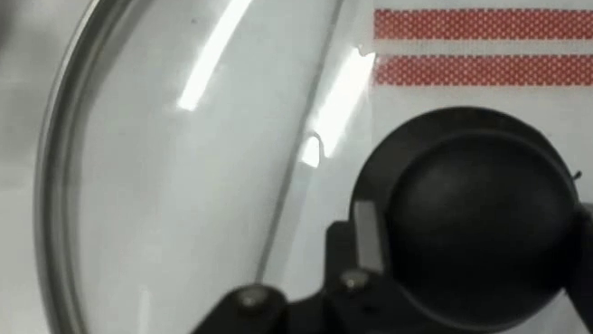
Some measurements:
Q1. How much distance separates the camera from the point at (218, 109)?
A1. 8.7 inches from the camera.

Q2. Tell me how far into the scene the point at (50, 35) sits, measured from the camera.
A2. Close to 9.0 inches.

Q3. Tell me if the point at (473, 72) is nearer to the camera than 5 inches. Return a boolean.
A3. False

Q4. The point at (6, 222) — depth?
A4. Roughly 9.0 inches from the viewpoint.

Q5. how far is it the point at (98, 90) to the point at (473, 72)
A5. Estimated: 4.8 inches.

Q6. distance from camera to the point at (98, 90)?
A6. About 8.8 inches.

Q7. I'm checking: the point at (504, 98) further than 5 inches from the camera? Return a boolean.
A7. True

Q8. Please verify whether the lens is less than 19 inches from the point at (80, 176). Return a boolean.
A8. True

